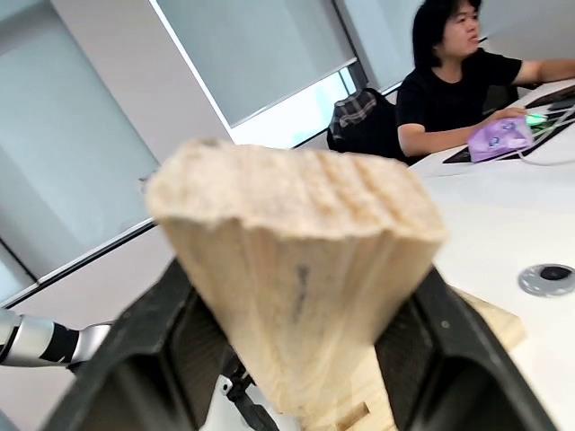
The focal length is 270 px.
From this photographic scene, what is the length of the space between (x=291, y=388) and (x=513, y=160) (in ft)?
2.469

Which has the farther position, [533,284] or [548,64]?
[548,64]

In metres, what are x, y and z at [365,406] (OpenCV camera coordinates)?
(0.073, 0.173, 0.267)

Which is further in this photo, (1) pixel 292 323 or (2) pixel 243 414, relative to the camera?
(2) pixel 243 414

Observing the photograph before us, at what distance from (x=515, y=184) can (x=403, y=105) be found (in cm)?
68.7

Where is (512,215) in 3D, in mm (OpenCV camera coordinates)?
(362, -23, 446)

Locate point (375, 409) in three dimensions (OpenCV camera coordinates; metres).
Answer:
(0.079, 0.167, 0.255)

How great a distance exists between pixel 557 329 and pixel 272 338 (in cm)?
32.7

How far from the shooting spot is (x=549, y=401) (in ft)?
0.696

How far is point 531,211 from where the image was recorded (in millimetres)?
431

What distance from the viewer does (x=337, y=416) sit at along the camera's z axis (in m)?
0.267

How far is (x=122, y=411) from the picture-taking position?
0.174 ft

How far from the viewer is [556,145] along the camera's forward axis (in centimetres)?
57.3

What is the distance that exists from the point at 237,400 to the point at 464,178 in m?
0.672

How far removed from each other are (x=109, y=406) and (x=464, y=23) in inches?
50.98

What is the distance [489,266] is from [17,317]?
2.082 ft

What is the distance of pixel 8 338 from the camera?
1.088 ft

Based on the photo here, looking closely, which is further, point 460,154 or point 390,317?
point 460,154

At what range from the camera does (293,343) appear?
7.1 centimetres

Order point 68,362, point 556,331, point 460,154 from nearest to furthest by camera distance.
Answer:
1. point 556,331
2. point 68,362
3. point 460,154

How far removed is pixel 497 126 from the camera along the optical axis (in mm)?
655

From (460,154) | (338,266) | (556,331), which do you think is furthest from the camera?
(460,154)

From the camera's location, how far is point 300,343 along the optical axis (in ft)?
0.232
